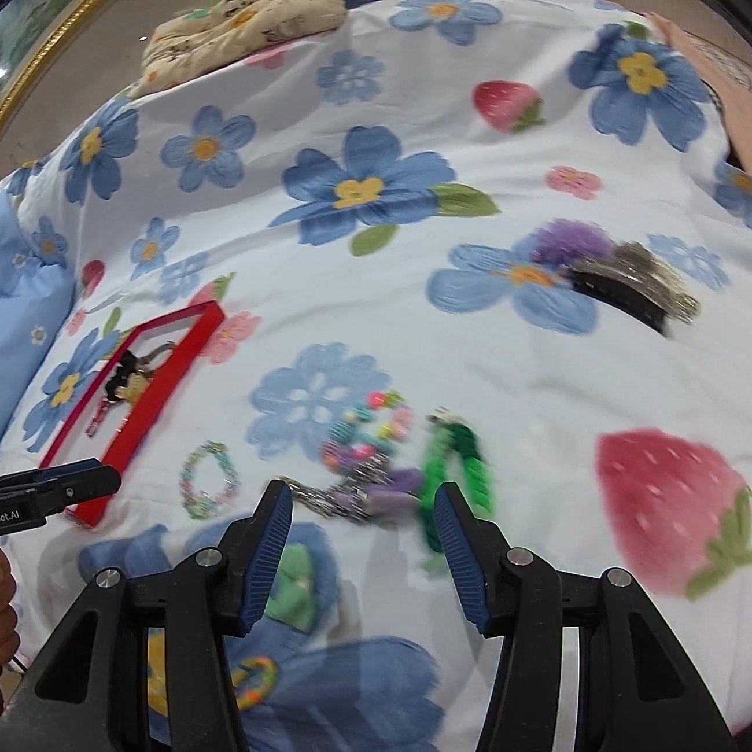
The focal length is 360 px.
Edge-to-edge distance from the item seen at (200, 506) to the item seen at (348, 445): 6.3 cm
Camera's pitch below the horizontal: 47 degrees
